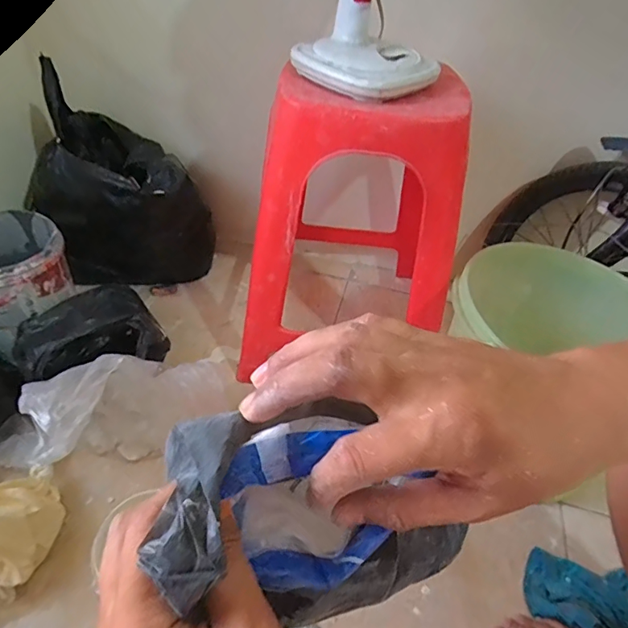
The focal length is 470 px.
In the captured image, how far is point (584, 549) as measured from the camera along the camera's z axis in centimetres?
65.2

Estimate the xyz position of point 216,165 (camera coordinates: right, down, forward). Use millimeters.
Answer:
(-215, -327, 1035)

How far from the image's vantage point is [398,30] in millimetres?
961

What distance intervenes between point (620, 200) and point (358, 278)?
0.496 meters

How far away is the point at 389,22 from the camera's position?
37.58 inches

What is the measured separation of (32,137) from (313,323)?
0.717 metres

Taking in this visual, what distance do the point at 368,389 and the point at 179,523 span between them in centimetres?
8.8

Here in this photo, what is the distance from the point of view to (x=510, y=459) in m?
0.192

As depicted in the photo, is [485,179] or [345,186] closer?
[345,186]

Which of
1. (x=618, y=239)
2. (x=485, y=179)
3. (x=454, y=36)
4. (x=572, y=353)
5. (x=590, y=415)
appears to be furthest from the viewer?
(x=485, y=179)

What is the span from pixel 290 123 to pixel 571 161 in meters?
0.572

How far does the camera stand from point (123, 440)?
2.228ft

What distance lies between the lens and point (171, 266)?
94.5cm

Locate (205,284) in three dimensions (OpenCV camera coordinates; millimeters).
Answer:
(-230, -62, 1001)

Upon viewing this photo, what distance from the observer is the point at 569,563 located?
0.621 metres

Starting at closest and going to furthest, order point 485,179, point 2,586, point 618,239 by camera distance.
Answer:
point 2,586
point 618,239
point 485,179

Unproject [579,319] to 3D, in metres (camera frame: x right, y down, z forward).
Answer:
(0.421, 0.008, 0.748)

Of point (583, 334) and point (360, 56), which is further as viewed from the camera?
point (583, 334)

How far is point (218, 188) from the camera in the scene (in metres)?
1.055

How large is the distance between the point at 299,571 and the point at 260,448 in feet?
0.196

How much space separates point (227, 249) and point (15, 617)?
2.441ft

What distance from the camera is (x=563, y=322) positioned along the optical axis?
76.7 centimetres

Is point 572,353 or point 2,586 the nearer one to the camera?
point 572,353
